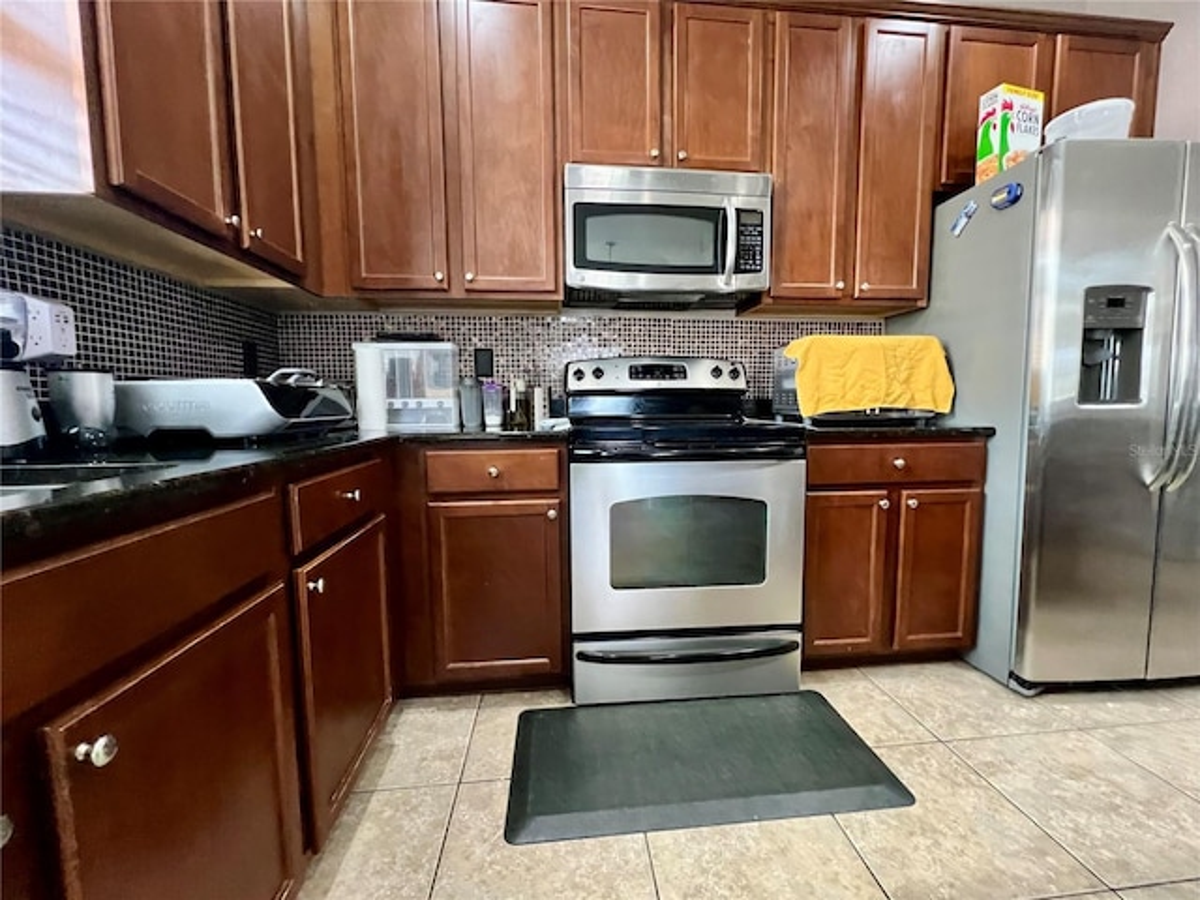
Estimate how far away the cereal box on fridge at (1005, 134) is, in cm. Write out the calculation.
Endpoints: (1002, 83), (995, 175)
Physical span ≈ 31.6 cm
Span in the image = sqrt((1002 - 995)^2 + (175 - 83)^2) = 92 px
Focal length ≈ 550 px
Depth = focal length * physical span / span in the image = 550 * 31.6 / 92 = 188.9 cm
